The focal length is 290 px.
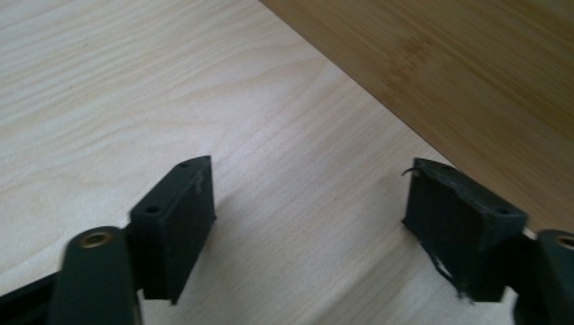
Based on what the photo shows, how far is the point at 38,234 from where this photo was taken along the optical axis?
99 millimetres

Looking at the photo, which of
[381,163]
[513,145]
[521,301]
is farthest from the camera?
[381,163]

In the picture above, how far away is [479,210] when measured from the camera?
0.210ft

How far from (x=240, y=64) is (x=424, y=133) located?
0.087m

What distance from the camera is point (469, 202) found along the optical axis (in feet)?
0.221

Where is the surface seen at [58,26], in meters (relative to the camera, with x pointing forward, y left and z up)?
(0.148, 0.116, 0.069)

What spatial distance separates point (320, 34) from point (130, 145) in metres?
0.096

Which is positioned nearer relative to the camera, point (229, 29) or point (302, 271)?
point (302, 271)

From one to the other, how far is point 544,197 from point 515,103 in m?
0.034

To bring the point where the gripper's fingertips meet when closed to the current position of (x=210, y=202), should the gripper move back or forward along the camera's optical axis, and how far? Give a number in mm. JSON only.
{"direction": "back", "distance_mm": 20}

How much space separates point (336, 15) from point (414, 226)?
0.088 meters

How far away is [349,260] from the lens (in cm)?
9.8

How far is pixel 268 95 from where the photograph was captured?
0.130 meters

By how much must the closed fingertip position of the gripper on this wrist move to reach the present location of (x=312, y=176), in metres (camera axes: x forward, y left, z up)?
(-0.001, 0.000, 0.002)

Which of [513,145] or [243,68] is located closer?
[513,145]

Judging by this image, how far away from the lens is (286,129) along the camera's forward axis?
12.2 centimetres

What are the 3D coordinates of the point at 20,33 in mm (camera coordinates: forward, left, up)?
(145, 132, 64)

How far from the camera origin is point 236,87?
0.132 m

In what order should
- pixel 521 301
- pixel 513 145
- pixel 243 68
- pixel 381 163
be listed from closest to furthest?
pixel 521 301
pixel 513 145
pixel 381 163
pixel 243 68

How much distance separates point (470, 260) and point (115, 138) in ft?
0.415

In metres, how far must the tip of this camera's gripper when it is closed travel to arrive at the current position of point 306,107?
0.034

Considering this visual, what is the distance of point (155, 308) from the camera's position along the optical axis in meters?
0.085

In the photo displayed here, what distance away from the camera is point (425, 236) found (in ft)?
0.279

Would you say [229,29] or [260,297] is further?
[229,29]

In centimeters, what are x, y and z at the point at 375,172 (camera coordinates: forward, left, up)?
(11.4, -3.4, -0.4)

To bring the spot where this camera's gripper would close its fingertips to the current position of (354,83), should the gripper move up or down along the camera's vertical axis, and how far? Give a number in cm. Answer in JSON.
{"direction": "up", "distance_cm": 4.4}

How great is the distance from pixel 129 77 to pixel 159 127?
0.033 m
